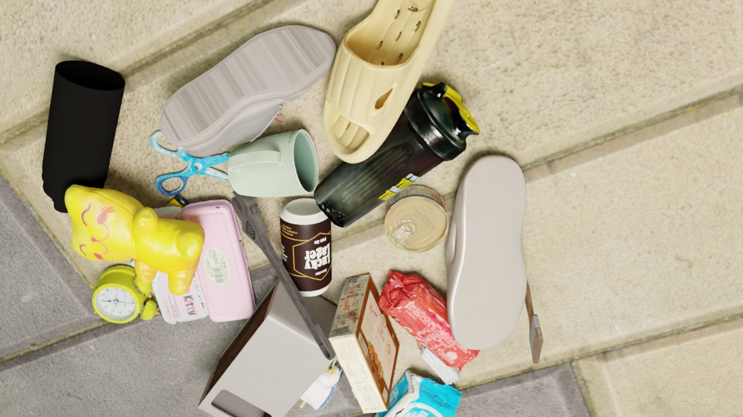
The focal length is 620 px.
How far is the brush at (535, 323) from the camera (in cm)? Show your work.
Edges: (528, 282), (537, 364)
Physical size across the line of sight: about 11.2 cm
Apparent size = sqrt((537 - 528)^2 + (364 - 282)^2) = 82 px
Distance = focal length * physical size / apparent size = 620 * 11.2 / 82 = 84.7 cm
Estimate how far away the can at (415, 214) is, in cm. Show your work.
Edges: (415, 184), (415, 252)
Physical size across the line of sight: about 9.3 cm
Apparent size = 252 - 184 = 68 px
Distance = focal length * physical size / apparent size = 620 * 9.3 / 68 = 84.8 cm
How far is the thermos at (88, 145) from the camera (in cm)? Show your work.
Edges: (86, 60), (65, 212)
Physical size across the line of sight: about 20.8 cm
Apparent size = sqrt((86 - 65)^2 + (212 - 60)^2) = 153 px
Distance = focal length * physical size / apparent size = 620 * 20.8 / 153 = 84.3 cm
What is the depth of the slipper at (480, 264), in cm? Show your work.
Edges: (484, 155), (486, 349)
Physical size across the line of sight: about 26.7 cm
Apparent size = sqrt((486 - 484)^2 + (349 - 155)^2) = 194 px
Distance = focal length * physical size / apparent size = 620 * 26.7 / 194 = 85.3 cm
